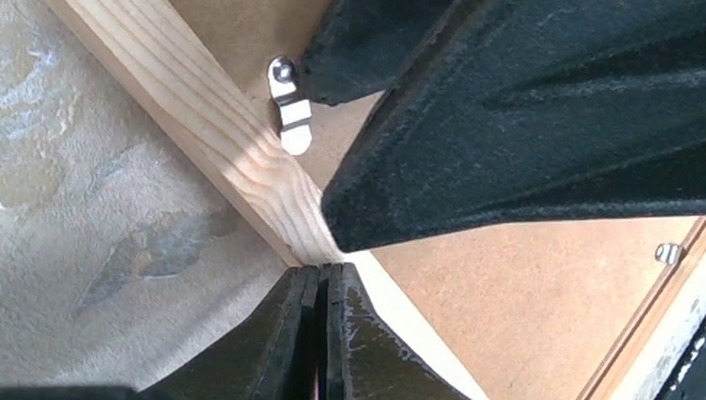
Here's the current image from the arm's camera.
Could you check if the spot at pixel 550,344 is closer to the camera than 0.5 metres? Yes.
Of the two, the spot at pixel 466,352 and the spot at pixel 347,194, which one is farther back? The spot at pixel 466,352.
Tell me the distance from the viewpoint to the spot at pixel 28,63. Around 0.119 metres.
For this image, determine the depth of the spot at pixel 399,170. Roughly 0.092 metres.
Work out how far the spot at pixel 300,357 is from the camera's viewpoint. Approximately 0.104 metres.
